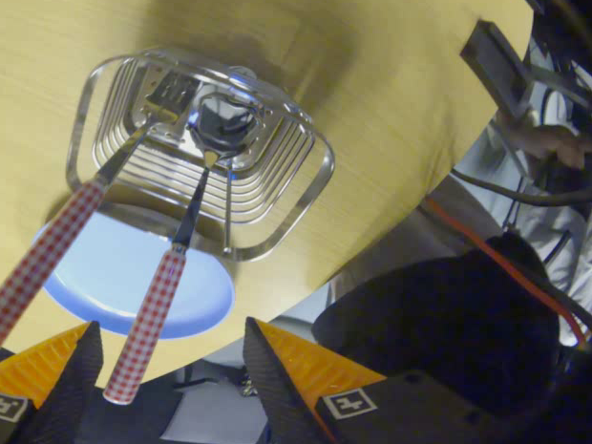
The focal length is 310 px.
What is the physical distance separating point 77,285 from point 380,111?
1.126 ft

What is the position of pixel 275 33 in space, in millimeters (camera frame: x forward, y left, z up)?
(164, 1, 132)

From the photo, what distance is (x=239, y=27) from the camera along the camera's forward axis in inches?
6.17

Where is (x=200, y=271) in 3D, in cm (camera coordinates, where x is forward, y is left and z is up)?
(26.7, 8.3, -5.2)

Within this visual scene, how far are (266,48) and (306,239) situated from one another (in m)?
0.174

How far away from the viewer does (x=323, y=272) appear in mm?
301

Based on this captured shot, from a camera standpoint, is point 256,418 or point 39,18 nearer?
point 39,18

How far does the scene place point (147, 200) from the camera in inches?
8.74

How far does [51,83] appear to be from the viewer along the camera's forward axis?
5.78 inches

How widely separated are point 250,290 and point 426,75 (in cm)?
26.7

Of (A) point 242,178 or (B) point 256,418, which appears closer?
(A) point 242,178

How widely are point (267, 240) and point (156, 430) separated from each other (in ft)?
2.930

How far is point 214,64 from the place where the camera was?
0.536ft

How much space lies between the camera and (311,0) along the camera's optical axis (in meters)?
0.152

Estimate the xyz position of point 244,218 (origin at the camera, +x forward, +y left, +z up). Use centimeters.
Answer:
(24.5, 4.0, 0.3)

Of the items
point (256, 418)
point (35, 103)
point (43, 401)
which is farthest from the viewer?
point (256, 418)

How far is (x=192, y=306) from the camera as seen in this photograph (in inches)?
11.55

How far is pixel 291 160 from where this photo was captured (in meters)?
0.213

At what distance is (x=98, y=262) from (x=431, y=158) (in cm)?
31.7

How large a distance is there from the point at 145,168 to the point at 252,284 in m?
0.161

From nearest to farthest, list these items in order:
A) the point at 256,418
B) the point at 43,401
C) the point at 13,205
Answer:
the point at 43,401 < the point at 13,205 < the point at 256,418

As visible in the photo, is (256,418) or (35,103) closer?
(35,103)

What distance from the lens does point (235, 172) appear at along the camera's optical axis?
0.719ft
